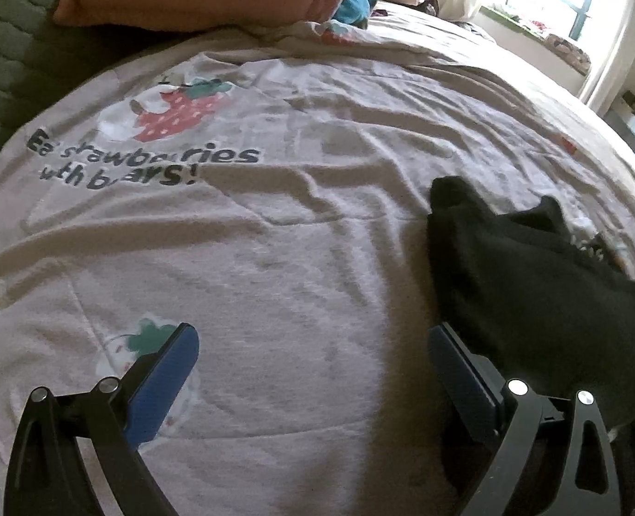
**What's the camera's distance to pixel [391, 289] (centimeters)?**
roughly 16.3 cm

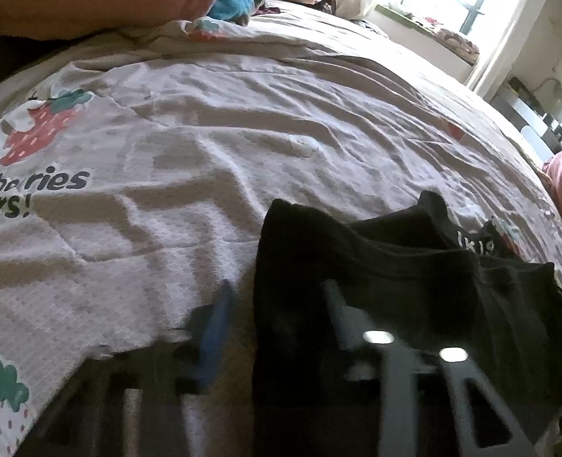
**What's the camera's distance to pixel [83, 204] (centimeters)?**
roughly 12.8 cm

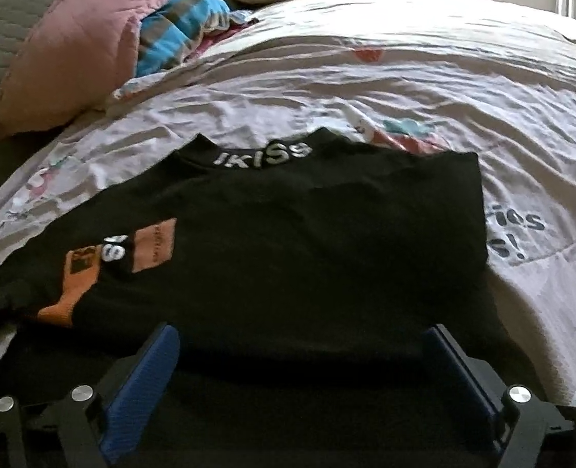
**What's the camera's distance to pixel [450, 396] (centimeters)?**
roughly 8.1 cm

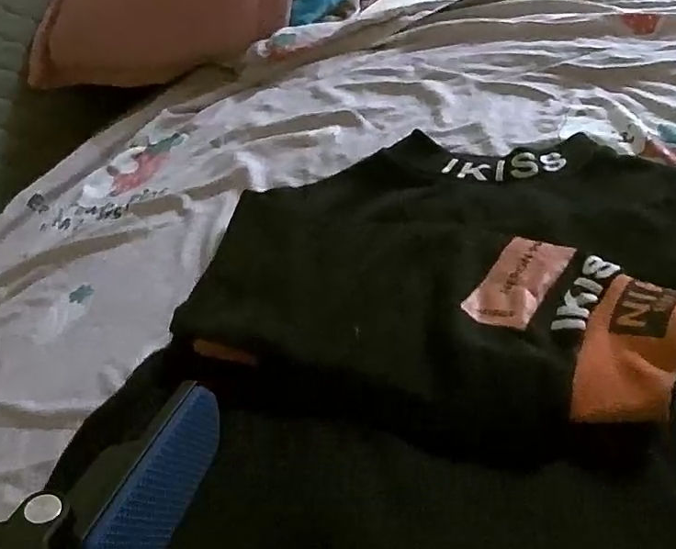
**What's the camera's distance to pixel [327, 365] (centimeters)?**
roughly 29.7 cm

